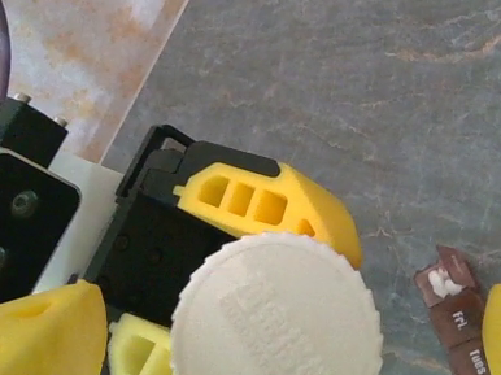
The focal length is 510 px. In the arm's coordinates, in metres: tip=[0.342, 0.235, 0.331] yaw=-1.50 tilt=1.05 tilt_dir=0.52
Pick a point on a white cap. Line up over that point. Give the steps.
White cap: pixel (278, 339)
Going straight down, the gripper lands at: (303, 309)
Error right in the picture ≈ -0.004 m
Error up in the picture ≈ -0.005 m
Picture right, in the arm's axes = (cos(yaw), sin(yaw)) = (cos(-1.50), sin(-1.50)) = (0.071, -0.997)
Picture up, in the arm's axes = (-sin(yaw), cos(yaw)) = (0.997, 0.071)
Move = error right × picture right + error up × picture up = -0.004 × (0.071, -0.997) + (-0.005) × (0.997, 0.071) = (-0.005, 0.004) m
Target = tip + move = (0.342, 0.235) + (-0.005, 0.004) = (0.337, 0.239) m
Distance to move = √((-0.005)² + 0.004²) = 0.006 m
Lined up before the move (within 0.02 m)? 0.006 < 0.02, so yes
